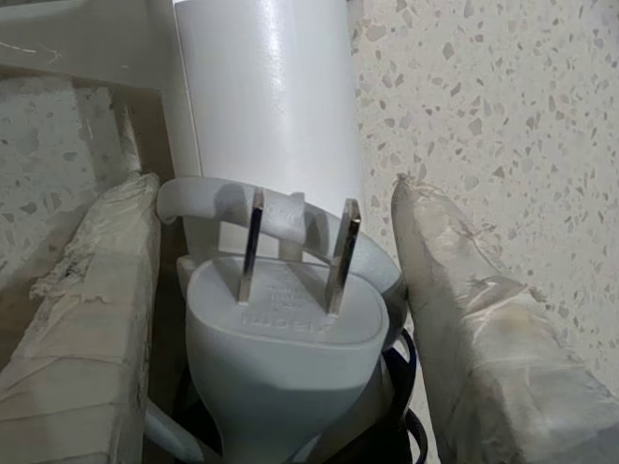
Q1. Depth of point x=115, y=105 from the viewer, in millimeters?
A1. 120

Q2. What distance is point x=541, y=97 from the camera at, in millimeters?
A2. 190

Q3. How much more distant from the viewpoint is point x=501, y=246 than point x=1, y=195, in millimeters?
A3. 80

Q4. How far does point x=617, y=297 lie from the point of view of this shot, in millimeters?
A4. 224

